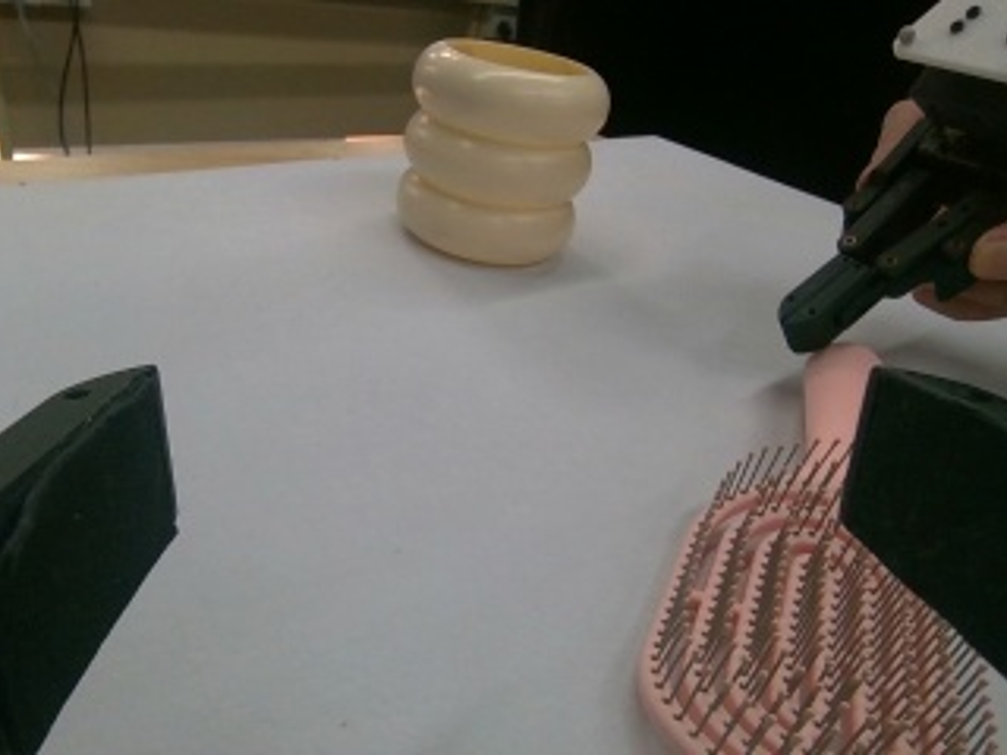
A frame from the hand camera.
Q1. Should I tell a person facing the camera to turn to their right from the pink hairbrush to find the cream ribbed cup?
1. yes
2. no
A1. 1. yes

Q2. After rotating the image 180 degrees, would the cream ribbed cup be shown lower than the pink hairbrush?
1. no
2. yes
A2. 2. yes

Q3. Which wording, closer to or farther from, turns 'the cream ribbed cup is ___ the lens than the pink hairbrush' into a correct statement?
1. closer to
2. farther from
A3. 2. farther from

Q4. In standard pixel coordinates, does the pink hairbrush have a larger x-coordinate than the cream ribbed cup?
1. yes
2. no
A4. 1. yes

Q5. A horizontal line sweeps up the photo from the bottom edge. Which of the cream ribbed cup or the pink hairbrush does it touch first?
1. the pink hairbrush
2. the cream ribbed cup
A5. 1. the pink hairbrush

